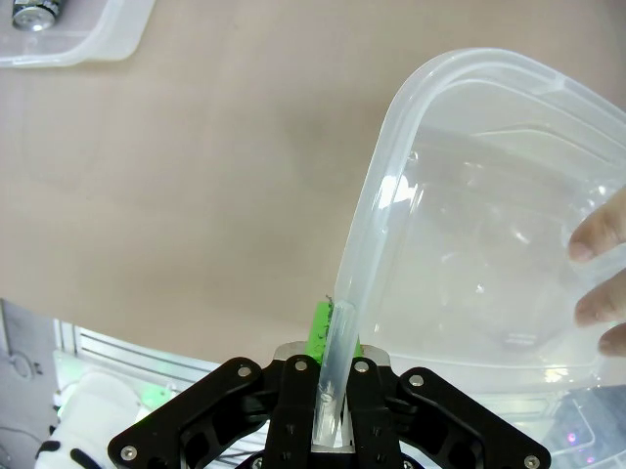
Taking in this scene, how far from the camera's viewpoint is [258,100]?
295mm

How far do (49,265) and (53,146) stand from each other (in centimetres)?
13.5

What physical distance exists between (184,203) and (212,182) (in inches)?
1.36

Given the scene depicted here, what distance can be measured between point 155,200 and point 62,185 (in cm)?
11.4

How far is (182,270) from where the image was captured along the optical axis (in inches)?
13.13

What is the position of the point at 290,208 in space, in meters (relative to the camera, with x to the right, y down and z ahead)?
(-0.020, -0.028, 0.323)

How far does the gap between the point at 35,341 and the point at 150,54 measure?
1.70 m

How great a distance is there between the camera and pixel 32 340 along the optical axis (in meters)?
1.29

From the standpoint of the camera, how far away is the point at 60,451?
0.34 metres

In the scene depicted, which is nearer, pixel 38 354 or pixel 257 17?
pixel 257 17

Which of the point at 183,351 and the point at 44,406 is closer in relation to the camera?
the point at 183,351

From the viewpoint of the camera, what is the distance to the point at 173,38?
10.78 inches

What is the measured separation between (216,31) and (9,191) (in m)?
0.30

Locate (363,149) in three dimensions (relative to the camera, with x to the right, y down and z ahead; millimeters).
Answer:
(46, -81, 312)

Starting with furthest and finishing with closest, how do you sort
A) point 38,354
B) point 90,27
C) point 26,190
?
point 38,354 > point 26,190 > point 90,27

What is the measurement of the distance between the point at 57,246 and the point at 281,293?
25.6cm

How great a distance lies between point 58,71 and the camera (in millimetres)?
270

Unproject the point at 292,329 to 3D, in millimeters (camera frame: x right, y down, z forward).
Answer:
(-21, 93, 357)

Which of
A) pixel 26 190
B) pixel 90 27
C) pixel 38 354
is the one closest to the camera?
pixel 90 27

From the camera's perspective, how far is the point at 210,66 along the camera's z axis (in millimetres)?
284

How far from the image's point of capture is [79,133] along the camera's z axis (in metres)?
0.29

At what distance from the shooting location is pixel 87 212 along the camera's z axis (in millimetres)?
312
